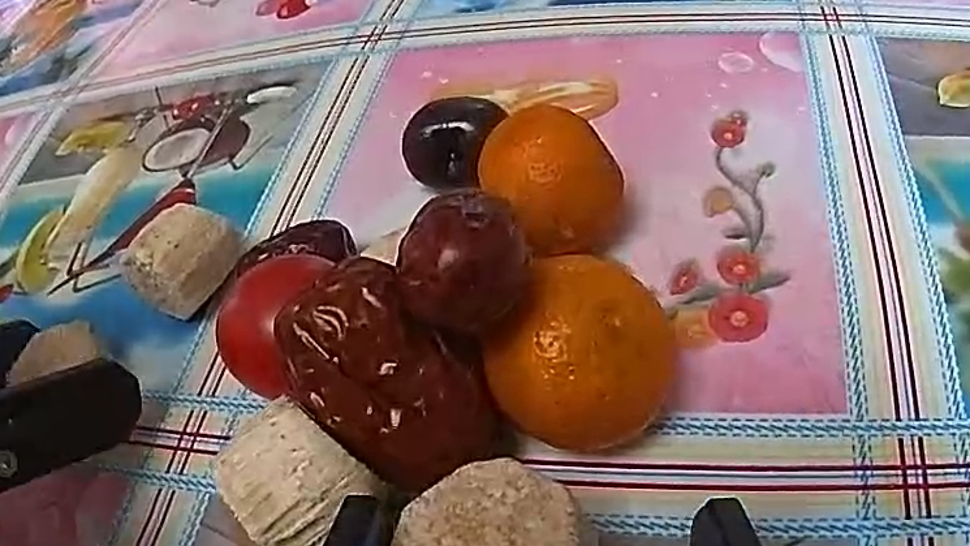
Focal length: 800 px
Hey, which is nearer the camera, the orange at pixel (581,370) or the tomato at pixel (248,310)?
The orange.
